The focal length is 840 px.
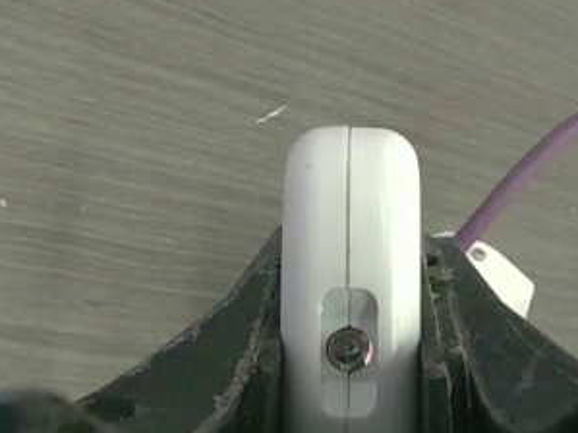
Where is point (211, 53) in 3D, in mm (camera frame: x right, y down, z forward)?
(-43, -94, 481)

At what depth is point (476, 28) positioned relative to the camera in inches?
23.88

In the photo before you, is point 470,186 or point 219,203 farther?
point 470,186

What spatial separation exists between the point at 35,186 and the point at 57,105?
44 millimetres

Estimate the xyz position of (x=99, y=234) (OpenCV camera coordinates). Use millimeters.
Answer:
(-90, 8, 419)

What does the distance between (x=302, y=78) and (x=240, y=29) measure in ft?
0.16

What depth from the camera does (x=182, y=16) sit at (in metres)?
0.48

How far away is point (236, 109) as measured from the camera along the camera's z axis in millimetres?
479

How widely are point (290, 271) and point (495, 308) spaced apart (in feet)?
0.09

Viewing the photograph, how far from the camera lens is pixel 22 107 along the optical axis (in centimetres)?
41.7

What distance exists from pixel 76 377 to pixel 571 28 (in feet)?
1.60

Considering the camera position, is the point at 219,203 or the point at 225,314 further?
the point at 219,203

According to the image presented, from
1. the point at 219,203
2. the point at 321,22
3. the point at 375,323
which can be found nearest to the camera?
the point at 375,323

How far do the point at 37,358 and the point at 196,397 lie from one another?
0.33 meters

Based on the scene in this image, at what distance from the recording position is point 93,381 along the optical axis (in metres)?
0.40

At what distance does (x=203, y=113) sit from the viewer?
1.533 feet

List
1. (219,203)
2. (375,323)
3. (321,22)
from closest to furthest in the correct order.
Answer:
(375,323) → (219,203) → (321,22)

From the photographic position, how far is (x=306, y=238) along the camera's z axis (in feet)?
0.34

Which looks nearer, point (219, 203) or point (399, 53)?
point (219, 203)

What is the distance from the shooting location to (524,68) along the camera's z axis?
62.4 cm

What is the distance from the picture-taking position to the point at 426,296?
0.11 metres

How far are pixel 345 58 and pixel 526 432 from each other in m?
0.49

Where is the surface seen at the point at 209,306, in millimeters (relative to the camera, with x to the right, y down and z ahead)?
(-39, 45, 440)
